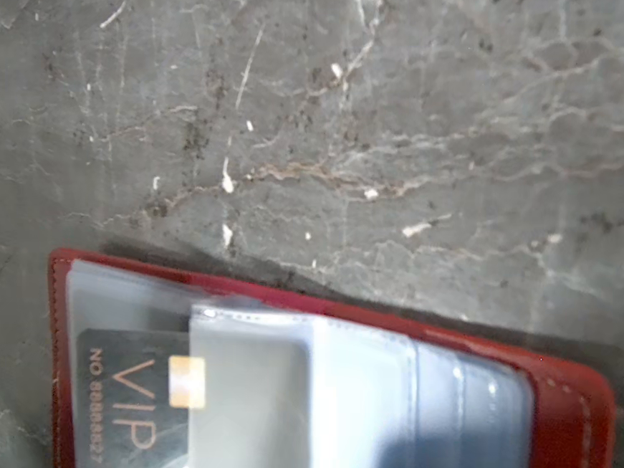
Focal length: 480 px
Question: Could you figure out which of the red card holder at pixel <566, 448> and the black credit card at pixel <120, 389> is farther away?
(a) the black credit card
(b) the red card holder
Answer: a

